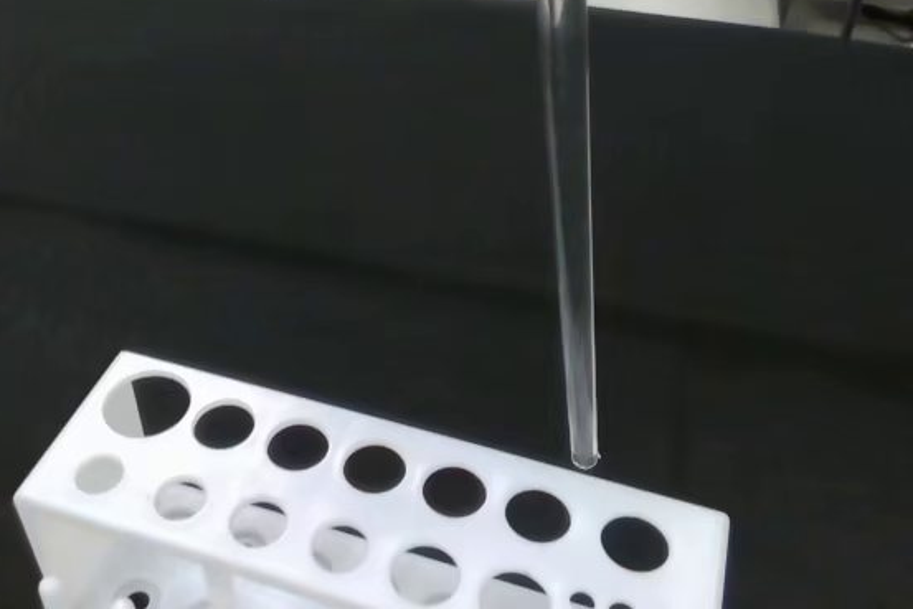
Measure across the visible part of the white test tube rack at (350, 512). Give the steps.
True span ≈ 19.8 cm
Edges: (23, 480), (608, 480)
Span in pixels = 608 - 23 = 585 px
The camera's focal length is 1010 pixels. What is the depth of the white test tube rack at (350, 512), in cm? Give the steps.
Distance from the camera = focal length · true span / span in pixels = 1010 · 19.8 / 585 = 34.2 cm
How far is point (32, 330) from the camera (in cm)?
52.2
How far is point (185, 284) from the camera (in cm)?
54.7
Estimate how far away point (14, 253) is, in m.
0.57
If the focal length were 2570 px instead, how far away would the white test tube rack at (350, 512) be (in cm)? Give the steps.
Distance from the camera = focal length · true span / span in pixels = 2570 · 19.8 / 585 = 87.0 cm
